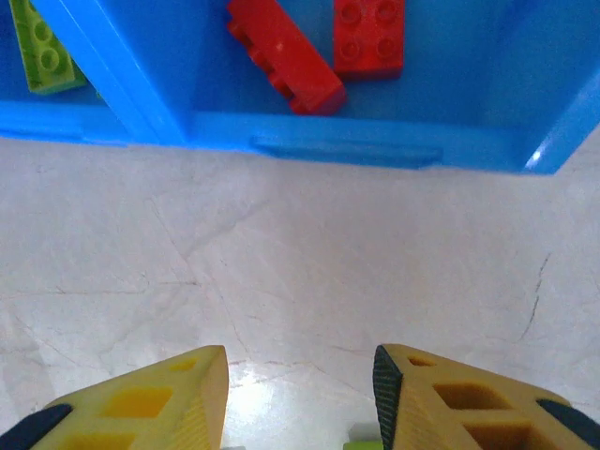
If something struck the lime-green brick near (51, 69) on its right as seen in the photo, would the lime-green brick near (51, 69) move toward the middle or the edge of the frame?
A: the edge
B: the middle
A: the edge
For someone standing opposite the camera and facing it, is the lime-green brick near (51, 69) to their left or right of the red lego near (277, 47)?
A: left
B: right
B: right
